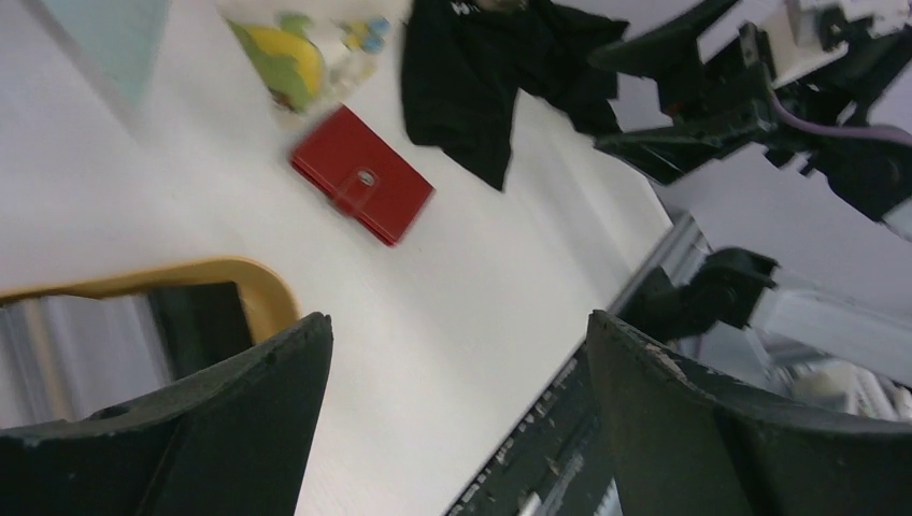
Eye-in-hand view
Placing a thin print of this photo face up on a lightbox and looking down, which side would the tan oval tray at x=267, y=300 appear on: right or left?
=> left
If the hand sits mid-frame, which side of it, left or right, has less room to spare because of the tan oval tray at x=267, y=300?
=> left
